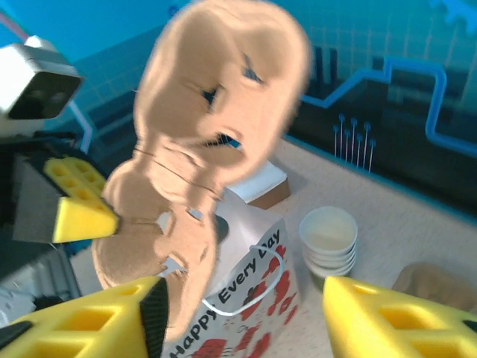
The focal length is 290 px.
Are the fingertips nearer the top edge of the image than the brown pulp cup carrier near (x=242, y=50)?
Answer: nope
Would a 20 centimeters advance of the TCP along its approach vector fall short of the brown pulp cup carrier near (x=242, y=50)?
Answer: nope
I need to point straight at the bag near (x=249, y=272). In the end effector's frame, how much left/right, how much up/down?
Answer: 0.4 inches to the right, 7.3 inches down
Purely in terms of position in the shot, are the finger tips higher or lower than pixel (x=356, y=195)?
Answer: lower
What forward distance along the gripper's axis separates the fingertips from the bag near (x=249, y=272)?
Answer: approx. 8.0 inches
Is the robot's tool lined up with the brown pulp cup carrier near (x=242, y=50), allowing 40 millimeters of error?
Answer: nope
